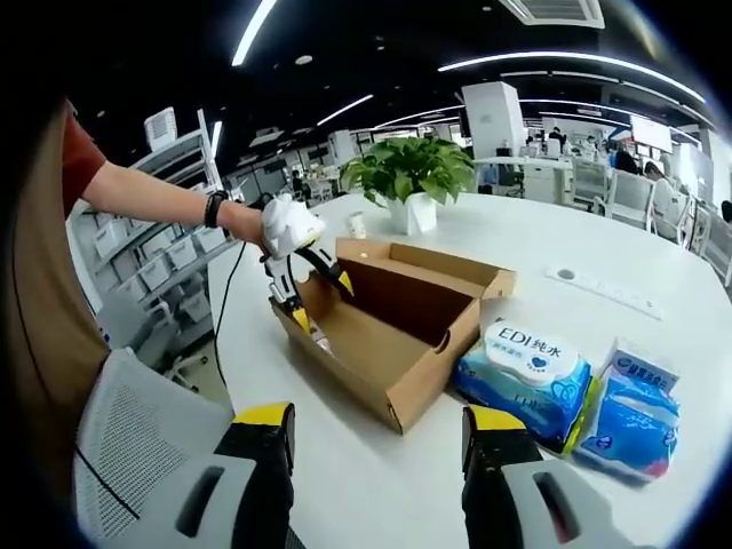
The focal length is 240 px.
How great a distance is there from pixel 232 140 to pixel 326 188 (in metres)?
2.53

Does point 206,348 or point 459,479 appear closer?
point 459,479

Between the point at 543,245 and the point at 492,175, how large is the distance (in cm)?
403.0

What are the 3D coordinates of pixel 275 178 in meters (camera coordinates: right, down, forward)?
(-2.571, -2.889, 5.125)

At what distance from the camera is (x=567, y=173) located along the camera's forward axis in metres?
2.12

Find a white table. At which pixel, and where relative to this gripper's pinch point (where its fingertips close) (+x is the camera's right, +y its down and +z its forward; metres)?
(549, 253), offset (0.396, -0.155, 0.338)

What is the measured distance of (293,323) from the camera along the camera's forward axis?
0.33m

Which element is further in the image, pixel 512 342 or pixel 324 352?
pixel 324 352

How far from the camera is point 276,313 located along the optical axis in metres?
0.39

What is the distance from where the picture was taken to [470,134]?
422.7 centimetres

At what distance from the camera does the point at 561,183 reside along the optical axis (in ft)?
7.38

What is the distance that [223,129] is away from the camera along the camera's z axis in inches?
118.80

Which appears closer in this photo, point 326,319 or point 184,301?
point 326,319

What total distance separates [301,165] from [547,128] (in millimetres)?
6335

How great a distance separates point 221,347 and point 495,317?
1.764 feet

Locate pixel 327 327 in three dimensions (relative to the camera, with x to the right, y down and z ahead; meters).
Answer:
(-0.089, 0.058, 0.415)

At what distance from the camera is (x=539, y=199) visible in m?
2.42

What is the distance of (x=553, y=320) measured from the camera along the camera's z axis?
30.3 cm
